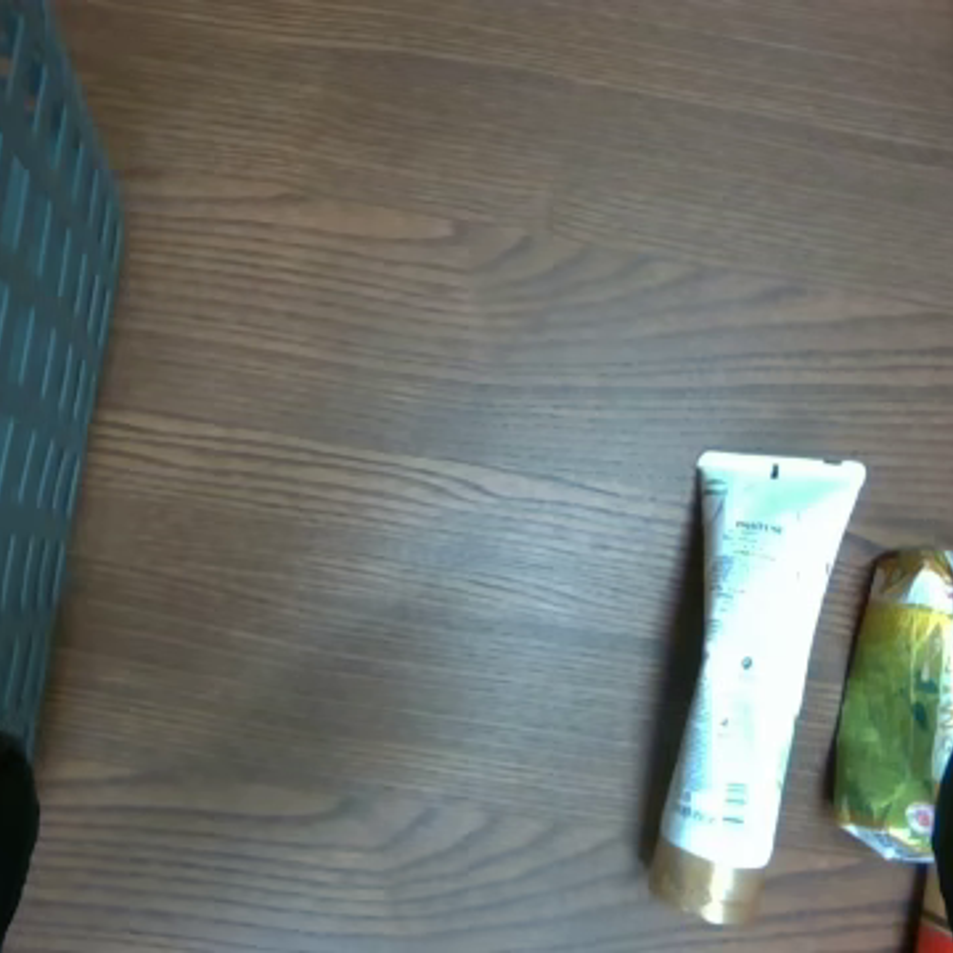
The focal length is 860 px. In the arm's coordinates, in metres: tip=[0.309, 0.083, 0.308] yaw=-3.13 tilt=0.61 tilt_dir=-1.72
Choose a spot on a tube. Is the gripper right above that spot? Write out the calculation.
Tube: pixel (776, 499)
Spot straight below the gripper: (397, 645)
Offset right in the picture: about 0.172 m
Offset up in the picture: about 0.069 m
Picture right, in the arm's axes = (cos(yaw), sin(yaw)) = (cos(-3.13), sin(-3.13)) = (-1.000, -0.012)
Picture up, in the arm's axes = (-sin(yaw), cos(yaw)) = (0.012, -1.000)
Move = offset right * picture right + offset up * picture up = 0.172 * (-1.000, -0.012) + 0.069 * (0.012, -1.000) = (-0.171, -0.071) m
New position = tip + move = (0.309, 0.083) + (-0.171, -0.071) = (0.138, 0.012) m
Length of the move = sqrt((-0.171)^2 + (-0.071)^2) = 0.185 m
Lined up (within 0.02 m)? 0.185 >= 0.02, so no
